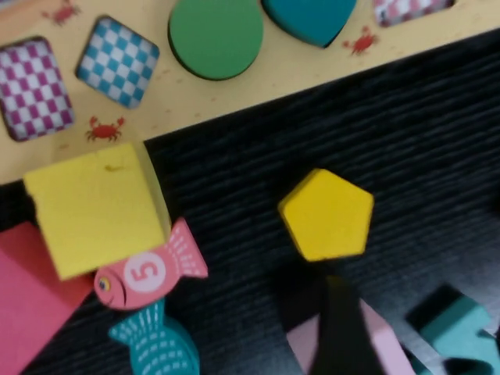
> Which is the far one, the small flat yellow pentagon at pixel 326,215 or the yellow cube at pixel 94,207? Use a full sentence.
Between the small flat yellow pentagon at pixel 326,215 and the yellow cube at pixel 94,207, the more distant from the lens is the small flat yellow pentagon.
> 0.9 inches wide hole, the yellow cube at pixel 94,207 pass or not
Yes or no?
No
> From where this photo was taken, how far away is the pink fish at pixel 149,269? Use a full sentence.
As far as I can tell, the pink fish at pixel 149,269 is 6.9 inches from the camera.
